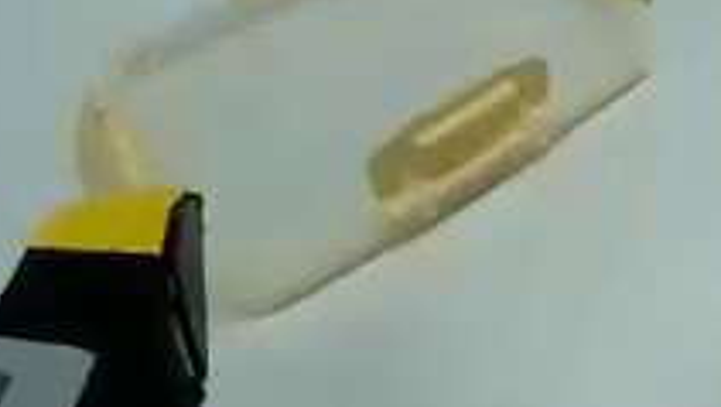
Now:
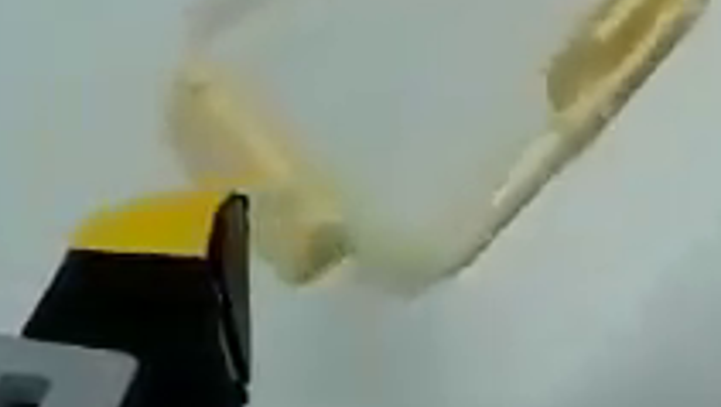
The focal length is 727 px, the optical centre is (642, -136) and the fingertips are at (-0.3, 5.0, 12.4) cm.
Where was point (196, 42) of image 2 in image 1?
[114, 79]
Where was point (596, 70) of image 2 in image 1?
[420, 172]
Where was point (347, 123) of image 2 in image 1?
[212, 171]
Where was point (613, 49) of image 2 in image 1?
[438, 157]
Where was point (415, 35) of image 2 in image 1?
[291, 113]
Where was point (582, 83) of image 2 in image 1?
[405, 181]
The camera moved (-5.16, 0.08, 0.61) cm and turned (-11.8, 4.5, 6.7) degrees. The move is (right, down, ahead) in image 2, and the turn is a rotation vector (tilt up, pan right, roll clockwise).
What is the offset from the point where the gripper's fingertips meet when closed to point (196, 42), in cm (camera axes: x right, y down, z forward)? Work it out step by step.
Same point in image 1: (114, 79)
Lens distortion: too large to triangulate
Depth by eye ≈ 18.1 cm
Right of the camera ≈ -13.2 cm
Down from the camera ≈ 5.3 cm
Offset = (right, down, depth) − fingertips = (-13.2, 5.3, 18.1) − (-0.3, 5.0, 12.4) = (-12.9, 0.3, 5.7) cm
Would the fingertips close on that exact spot? no
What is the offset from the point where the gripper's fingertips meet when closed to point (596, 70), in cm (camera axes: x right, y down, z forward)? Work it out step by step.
Same point in image 1: (420, 172)
Lens distortion: too large to triangulate
Depth by eye ≈ 17.2 cm
Right of the camera = (x − centre x) × depth / focal length = (596 − 642) × 17.2 / 727 = -1.1 cm
Down from the camera = (y − centre y) × depth / focal length = (70 − (-136)) × 17.2 / 727 = 4.9 cm
Offset = (right, down, depth) − fingertips = (-1.1, 4.9, 17.2) − (-0.3, 5.0, 12.4) = (-0.8, -0.1, 4.8) cm
Would the fingertips close on that exact spot? no
